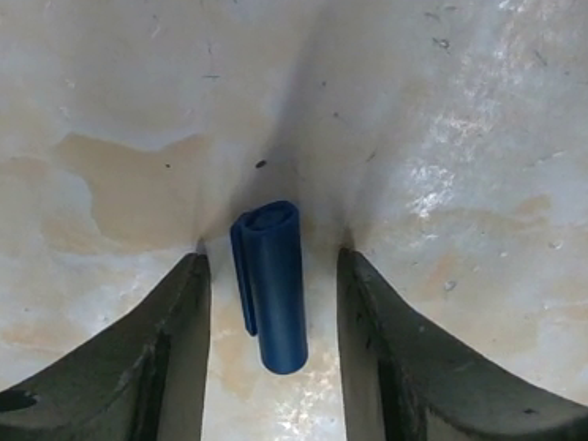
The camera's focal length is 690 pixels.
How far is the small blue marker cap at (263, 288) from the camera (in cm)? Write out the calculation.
Actual size ≈ 1.4 cm
Edges: (238, 290), (302, 286)
Apparent size = √((302 − 238)² + (290 − 286)²) = 64 px
Distance from the camera = focal length × actual size ÷ apparent size = 690 × 1.4 ÷ 64 = 15.1 cm
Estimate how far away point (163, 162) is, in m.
0.139
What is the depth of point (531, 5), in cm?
12.0
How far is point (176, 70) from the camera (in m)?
0.129
